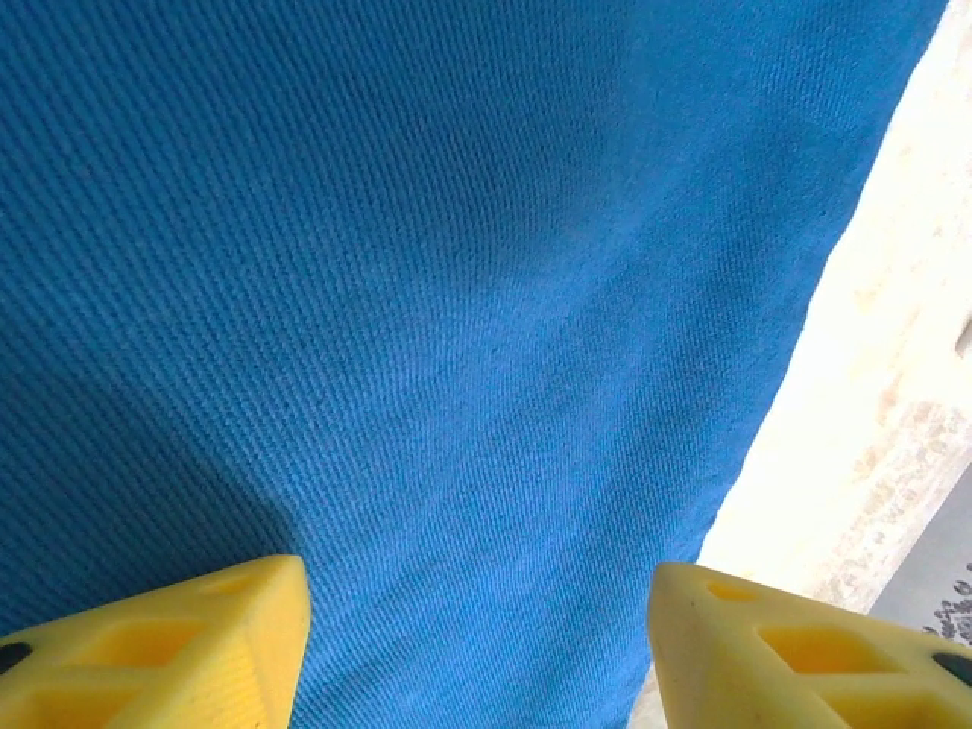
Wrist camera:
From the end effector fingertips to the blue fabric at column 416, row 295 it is two inches.
